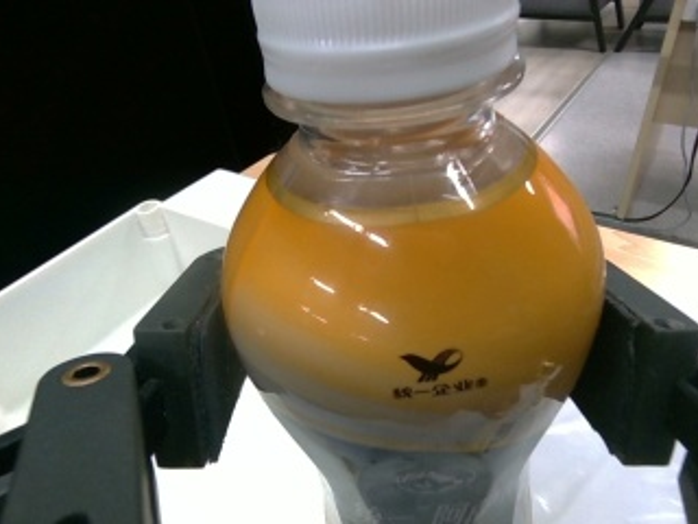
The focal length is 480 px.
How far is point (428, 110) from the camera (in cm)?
6.0
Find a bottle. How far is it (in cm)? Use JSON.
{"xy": [413, 265], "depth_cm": 6.2}
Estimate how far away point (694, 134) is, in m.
1.30
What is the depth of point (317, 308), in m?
0.07
